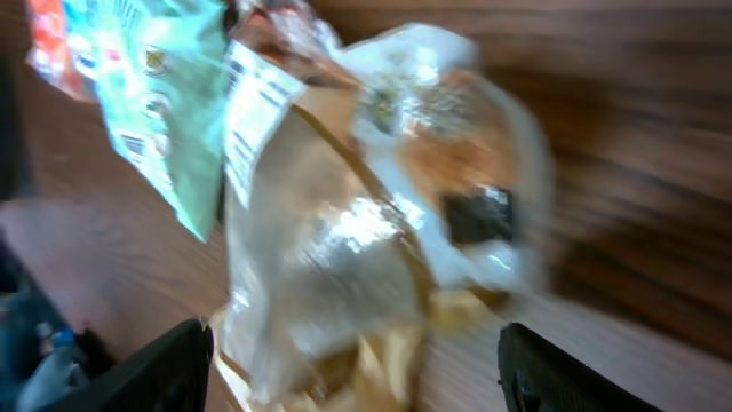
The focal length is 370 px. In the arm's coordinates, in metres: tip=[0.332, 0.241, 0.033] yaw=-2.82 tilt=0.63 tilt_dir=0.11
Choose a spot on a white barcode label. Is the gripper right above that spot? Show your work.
White barcode label: pixel (265, 89)
Spot straight below the gripper: (435, 275)
Gap right in the picture ≈ -0.046 m
Gap up in the picture ≈ 0.062 m
Picture right, in the arm's axes = (cos(yaw), sin(yaw)) = (cos(-2.82), sin(-2.82)) = (-0.949, -0.316)
Picture up, in the arm's axes = (-sin(yaw), cos(yaw)) = (0.316, -0.949)
Move = gap right * picture right + gap up * picture up = -0.046 * (-0.949, -0.316) + 0.062 * (0.316, -0.949) = (0.063, -0.044) m
New position = tip + move = (0.332, 0.241) + (0.063, -0.044) = (0.395, 0.197) m
Distance to move = sqrt(0.063^2 + (-0.044)^2) = 0.077 m
Lined up (within 0.02 m)? 0.077 >= 0.02, so no
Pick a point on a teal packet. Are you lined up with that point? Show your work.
Teal packet: pixel (161, 39)
Spot straight below the gripper: (435, 275)
Gap right in the picture ≈ -0.107 m
Gap up in the picture ≈ 0.080 m
Picture right, in the arm's axes = (cos(yaw), sin(yaw)) = (cos(-2.82), sin(-2.82)) = (-0.949, -0.316)
Picture up, in the arm's axes = (-sin(yaw), cos(yaw)) = (0.316, -0.949)
Move = gap right * picture right + gap up * picture up = -0.107 * (-0.949, -0.316) + 0.080 * (0.316, -0.949) = (0.127, -0.042) m
New position = tip + move = (0.332, 0.241) + (0.127, -0.042) = (0.459, 0.199) m
Distance to move = sqrt(0.127^2 + (-0.042)^2) = 0.134 m
Lined up (within 0.02 m)? 0.134 >= 0.02, so no
